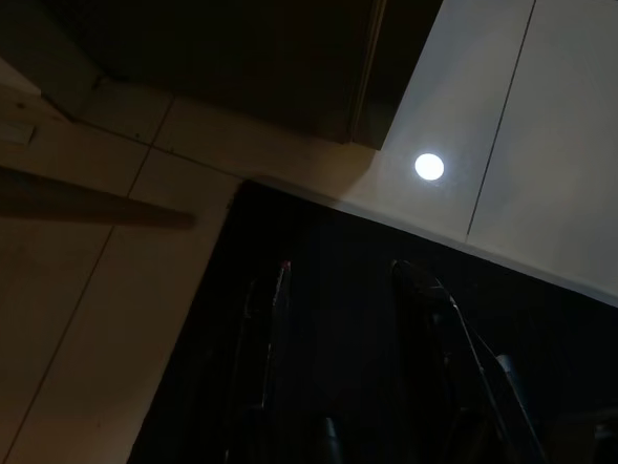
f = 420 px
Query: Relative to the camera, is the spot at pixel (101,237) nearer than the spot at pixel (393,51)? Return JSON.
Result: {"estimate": false}
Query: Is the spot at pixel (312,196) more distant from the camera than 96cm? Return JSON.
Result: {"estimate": false}
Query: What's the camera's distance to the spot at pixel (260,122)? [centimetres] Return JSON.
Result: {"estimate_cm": 80.3}
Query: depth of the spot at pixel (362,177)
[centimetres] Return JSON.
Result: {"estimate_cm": 75.7}
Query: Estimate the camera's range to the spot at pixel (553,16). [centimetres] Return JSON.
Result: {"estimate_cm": 82.7}
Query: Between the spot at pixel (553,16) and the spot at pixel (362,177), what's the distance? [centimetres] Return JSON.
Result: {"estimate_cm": 52.1}
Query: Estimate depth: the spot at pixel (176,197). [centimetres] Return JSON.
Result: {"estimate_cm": 77.4}
